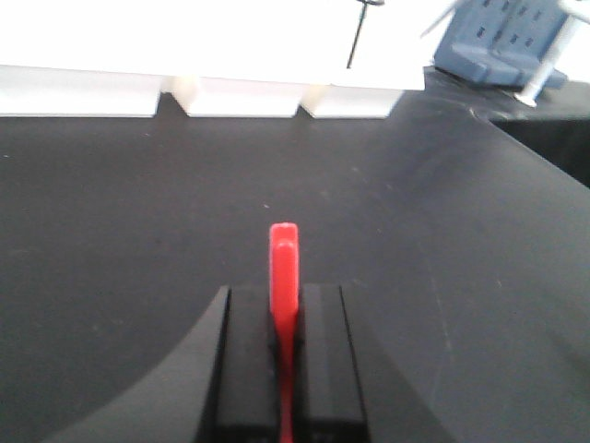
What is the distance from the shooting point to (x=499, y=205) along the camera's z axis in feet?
1.645

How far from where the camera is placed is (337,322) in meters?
0.097

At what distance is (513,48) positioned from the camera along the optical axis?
101.9 centimetres

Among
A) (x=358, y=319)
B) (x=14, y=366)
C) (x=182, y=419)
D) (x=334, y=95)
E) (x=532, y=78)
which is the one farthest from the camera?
(x=532, y=78)

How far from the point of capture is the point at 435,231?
1.360 ft

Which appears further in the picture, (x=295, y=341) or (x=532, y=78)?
(x=532, y=78)

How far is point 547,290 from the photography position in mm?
394

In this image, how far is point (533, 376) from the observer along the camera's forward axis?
0.305 metres

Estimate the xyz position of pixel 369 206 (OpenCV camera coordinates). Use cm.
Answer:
(7.8, 0.3, 41.3)

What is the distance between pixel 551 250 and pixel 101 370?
16.84 inches

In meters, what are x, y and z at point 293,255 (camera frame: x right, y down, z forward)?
(0.002, 0.012, 0.103)

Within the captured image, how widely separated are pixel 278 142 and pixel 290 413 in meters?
0.381

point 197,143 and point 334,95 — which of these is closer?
point 197,143

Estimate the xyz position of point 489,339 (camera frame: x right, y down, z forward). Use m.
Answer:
(0.144, 0.095, 0.320)

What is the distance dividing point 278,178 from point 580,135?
3.080 feet

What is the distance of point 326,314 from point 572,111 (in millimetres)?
1112

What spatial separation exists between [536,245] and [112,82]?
1.370ft

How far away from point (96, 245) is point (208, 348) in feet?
0.698

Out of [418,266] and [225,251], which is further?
[418,266]

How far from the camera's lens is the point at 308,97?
0.526 m

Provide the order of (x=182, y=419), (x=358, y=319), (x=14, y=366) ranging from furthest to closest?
(x=14, y=366)
(x=358, y=319)
(x=182, y=419)

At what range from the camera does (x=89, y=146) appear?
349 mm

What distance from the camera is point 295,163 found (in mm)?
431
